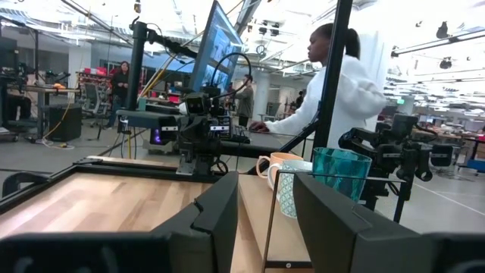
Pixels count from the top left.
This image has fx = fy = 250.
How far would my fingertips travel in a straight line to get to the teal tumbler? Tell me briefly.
Around 28.1 cm, I'd say.
